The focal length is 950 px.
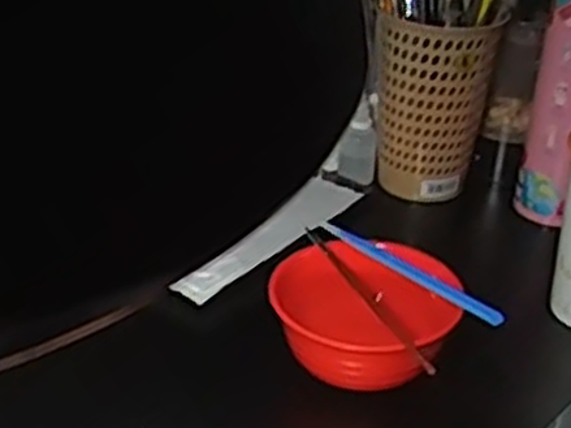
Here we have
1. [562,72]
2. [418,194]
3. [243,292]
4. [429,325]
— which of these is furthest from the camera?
[418,194]

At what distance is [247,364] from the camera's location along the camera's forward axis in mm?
601

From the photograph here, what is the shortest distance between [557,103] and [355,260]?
8.34 inches

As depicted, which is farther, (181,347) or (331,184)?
(331,184)

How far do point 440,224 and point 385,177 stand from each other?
0.11 meters

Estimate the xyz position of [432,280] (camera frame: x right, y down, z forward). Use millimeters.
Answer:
(86, 39, 549)

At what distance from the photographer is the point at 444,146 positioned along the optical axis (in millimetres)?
723

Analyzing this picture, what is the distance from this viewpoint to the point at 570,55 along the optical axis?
0.66 meters

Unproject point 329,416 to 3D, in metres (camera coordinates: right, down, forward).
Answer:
(0.028, 0.127, 0.587)

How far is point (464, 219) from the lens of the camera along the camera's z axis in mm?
821

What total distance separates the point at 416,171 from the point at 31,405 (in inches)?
13.79

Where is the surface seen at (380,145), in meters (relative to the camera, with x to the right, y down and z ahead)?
(0.075, -0.054, 0.755)

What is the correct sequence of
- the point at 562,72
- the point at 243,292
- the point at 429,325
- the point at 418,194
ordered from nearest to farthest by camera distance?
the point at 429,325 < the point at 243,292 < the point at 562,72 < the point at 418,194

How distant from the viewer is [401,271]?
0.56m

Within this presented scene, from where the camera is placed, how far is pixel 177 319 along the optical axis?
612mm

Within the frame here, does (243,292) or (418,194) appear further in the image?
(418,194)

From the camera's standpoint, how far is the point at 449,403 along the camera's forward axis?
57.0 cm

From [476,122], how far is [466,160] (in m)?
0.03

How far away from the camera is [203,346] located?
608 mm

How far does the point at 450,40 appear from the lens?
0.68m

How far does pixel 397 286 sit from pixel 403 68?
0.666 ft

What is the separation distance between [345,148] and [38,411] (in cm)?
34.4
